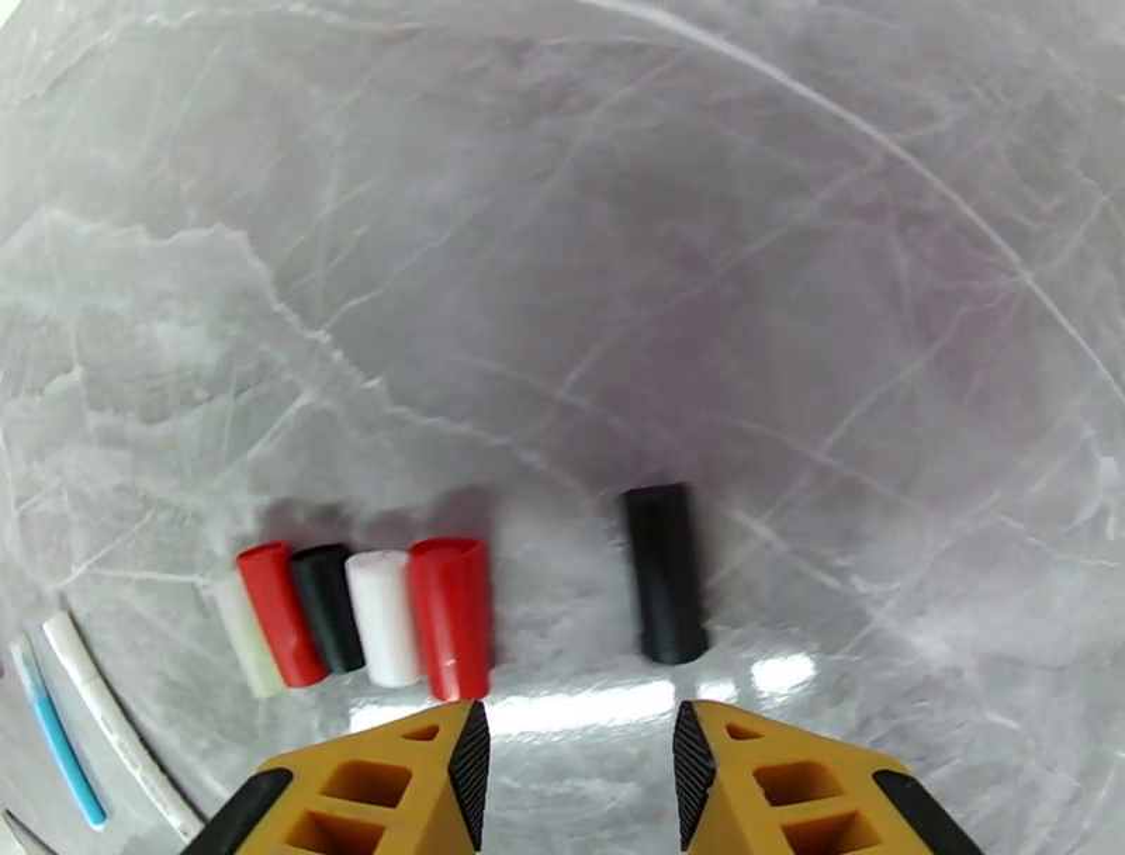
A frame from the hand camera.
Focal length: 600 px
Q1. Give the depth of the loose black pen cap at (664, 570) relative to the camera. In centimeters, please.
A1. Maybe 12.4 centimeters.

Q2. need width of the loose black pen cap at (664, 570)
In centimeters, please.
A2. Approximately 1.5 centimeters.

